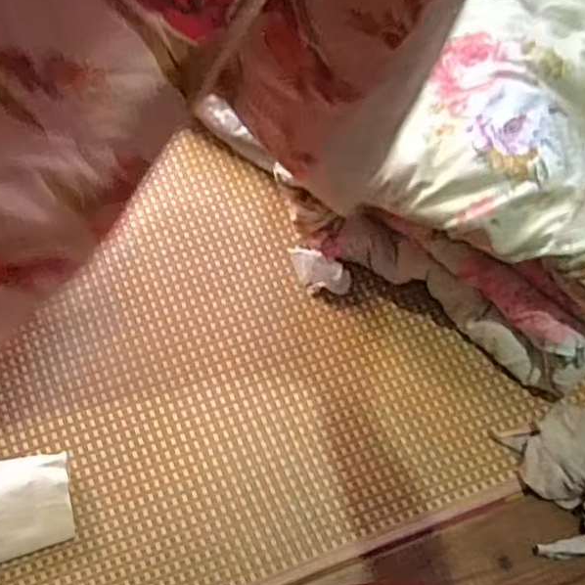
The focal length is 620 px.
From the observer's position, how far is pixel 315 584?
2.143 feet

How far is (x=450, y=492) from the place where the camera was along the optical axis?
0.729 meters

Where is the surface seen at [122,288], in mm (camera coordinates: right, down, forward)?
(-228, -1, 817)

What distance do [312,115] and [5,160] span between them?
289 millimetres

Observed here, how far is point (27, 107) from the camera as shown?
1.231 feet

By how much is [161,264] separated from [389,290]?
309 millimetres

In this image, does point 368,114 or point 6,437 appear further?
point 6,437

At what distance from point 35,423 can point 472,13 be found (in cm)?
67.5

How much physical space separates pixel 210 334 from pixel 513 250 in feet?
1.198

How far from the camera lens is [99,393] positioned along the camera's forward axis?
75.3 cm

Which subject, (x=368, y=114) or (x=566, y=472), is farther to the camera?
(x=566, y=472)

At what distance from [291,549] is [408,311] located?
1.131 feet

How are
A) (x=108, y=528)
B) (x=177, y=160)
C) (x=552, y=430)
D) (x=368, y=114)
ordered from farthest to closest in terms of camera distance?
(x=177, y=160), (x=552, y=430), (x=108, y=528), (x=368, y=114)

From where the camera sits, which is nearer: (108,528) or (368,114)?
(368,114)

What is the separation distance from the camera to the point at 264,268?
856 millimetres

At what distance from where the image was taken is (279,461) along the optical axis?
732mm

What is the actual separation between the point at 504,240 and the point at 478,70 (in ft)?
0.577

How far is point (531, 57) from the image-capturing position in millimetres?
702

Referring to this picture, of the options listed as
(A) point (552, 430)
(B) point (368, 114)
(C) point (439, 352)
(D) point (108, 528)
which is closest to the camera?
(B) point (368, 114)

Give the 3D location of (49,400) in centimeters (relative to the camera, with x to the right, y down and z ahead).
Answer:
(-30.8, 13.8, 74.1)

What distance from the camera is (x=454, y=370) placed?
810mm

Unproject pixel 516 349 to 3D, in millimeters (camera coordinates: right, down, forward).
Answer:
(271, 78, 786)

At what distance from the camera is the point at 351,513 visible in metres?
0.710
